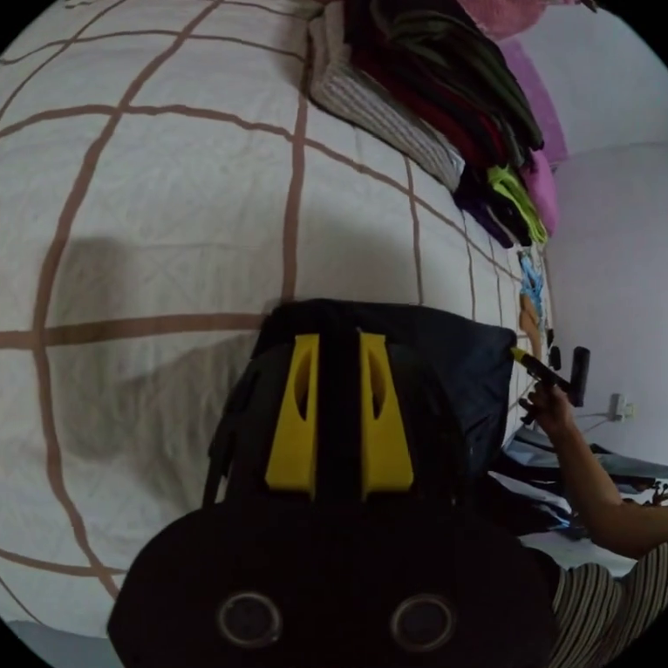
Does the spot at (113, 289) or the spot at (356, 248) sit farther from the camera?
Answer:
spot at (356, 248)
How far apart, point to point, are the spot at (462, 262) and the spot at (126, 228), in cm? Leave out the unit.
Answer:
50
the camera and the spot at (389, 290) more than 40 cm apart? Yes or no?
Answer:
No.
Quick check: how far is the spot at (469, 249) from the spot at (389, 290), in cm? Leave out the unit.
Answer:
31
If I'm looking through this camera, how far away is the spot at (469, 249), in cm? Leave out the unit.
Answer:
46
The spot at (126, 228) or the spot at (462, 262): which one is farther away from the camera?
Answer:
spot at (462, 262)
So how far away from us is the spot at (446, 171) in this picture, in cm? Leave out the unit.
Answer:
36
